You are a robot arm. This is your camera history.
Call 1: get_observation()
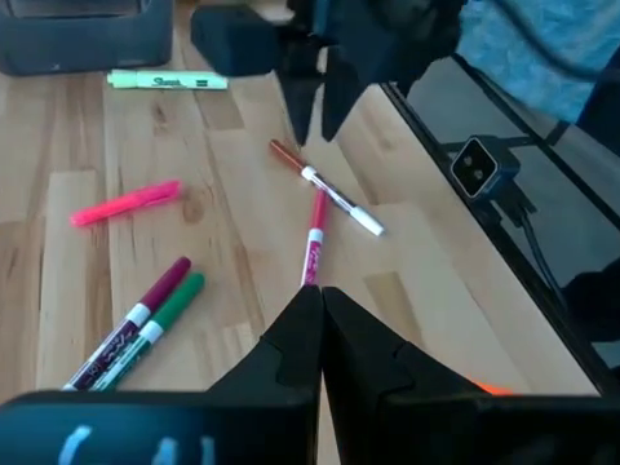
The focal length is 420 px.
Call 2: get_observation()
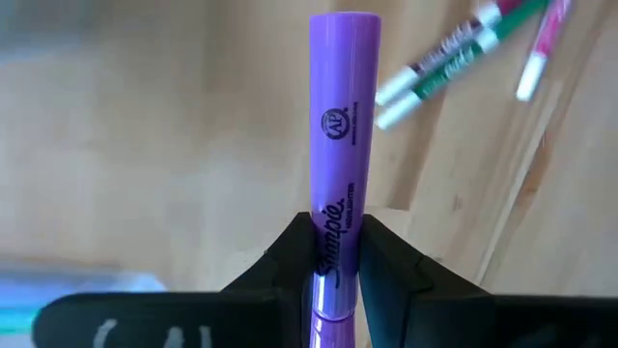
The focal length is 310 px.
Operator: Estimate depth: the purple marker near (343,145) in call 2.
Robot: 0.080m.
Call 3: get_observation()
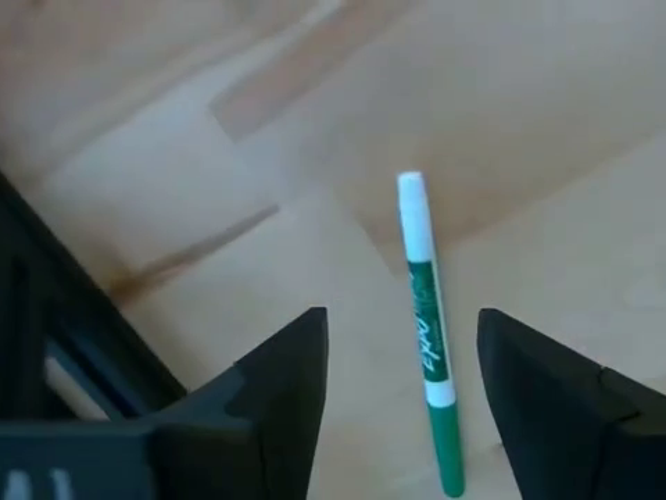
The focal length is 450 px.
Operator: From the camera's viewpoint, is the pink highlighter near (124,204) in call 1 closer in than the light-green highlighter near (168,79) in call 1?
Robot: Yes.
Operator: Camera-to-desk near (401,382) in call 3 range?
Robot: 0.188m.
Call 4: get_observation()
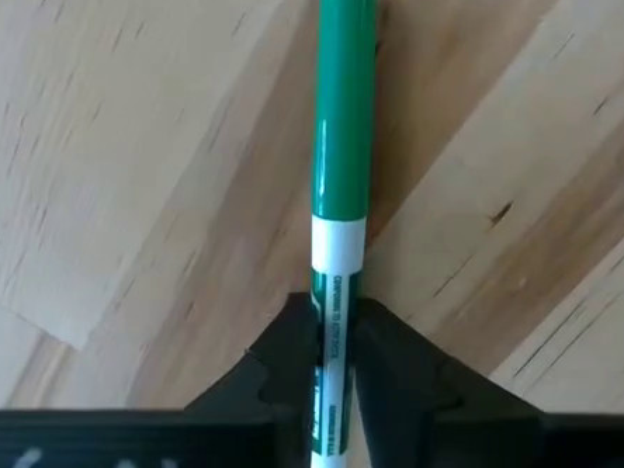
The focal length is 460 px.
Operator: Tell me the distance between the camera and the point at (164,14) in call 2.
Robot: 0.176m.
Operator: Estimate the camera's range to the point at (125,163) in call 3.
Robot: 0.173m.
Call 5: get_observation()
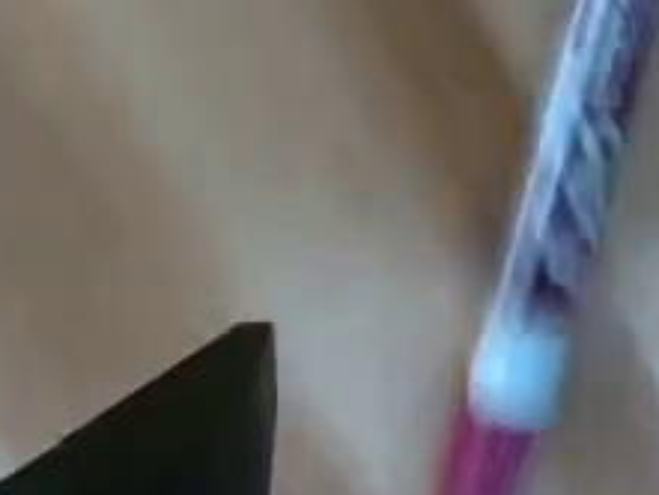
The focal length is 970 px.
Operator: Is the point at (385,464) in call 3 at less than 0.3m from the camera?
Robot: Yes.
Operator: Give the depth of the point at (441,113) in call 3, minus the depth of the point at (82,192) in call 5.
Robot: 0.022m.
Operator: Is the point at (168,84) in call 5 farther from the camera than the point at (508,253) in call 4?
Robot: Yes.
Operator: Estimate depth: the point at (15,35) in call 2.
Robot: 0.169m.
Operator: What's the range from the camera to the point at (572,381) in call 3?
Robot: 0.067m.
